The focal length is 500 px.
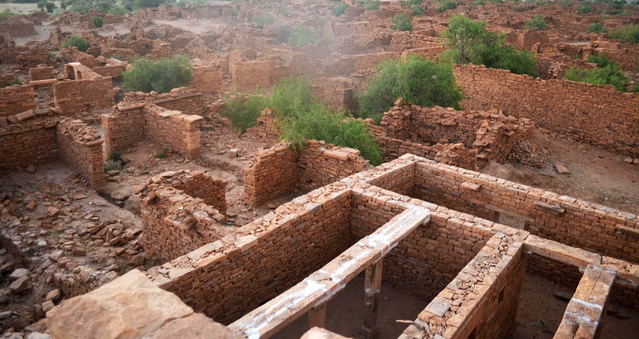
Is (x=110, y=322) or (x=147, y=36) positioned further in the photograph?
(x=147, y=36)

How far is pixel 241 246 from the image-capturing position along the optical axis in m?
6.57

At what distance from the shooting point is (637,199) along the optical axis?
12586mm

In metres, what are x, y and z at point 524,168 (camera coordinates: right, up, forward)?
(5.69, 0.02, 13.73)

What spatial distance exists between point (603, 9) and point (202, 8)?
131 ft

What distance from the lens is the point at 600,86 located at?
610 inches

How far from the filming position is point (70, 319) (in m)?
3.58

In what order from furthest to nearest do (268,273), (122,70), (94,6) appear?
1. (94,6)
2. (122,70)
3. (268,273)

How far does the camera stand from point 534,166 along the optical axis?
45.6ft

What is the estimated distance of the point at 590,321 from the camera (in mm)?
5496

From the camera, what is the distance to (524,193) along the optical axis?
8.64 metres

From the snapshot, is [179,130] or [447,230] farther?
[179,130]

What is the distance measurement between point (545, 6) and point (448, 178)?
148 ft

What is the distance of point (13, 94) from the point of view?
14211 mm

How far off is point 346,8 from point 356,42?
23269 millimetres

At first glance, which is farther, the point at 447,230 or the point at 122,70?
the point at 122,70

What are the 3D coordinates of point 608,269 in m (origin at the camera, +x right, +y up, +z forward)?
(3.73, -1.29, 6.39)

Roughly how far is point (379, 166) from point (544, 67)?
48.0 feet

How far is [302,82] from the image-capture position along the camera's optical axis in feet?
56.1

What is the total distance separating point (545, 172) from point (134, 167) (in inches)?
438

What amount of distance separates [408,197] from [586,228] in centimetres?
295

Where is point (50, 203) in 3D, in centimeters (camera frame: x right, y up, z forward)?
(-589, -74, 1085)

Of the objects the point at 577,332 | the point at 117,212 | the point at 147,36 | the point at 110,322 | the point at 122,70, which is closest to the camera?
the point at 110,322
